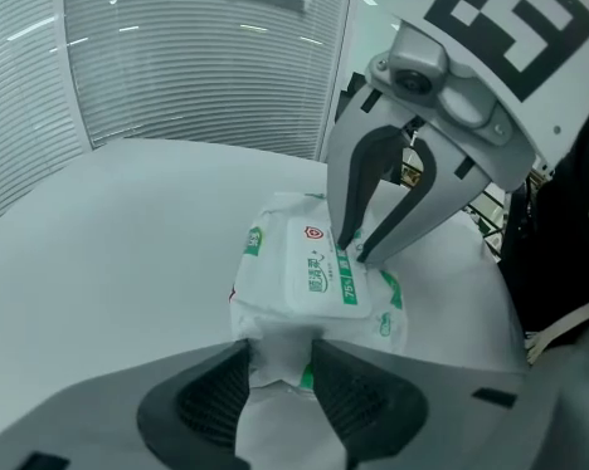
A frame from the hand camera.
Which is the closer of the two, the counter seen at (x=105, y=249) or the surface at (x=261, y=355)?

The surface at (x=261, y=355).

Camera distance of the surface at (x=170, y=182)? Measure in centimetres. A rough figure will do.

Approximately 24 centimetres.

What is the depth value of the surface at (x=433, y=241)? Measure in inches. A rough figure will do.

Approximately 10 inches.

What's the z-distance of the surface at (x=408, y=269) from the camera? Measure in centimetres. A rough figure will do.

Approximately 20 centimetres.

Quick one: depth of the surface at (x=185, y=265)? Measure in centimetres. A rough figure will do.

Approximately 15 centimetres.

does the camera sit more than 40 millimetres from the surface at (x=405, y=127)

Yes.

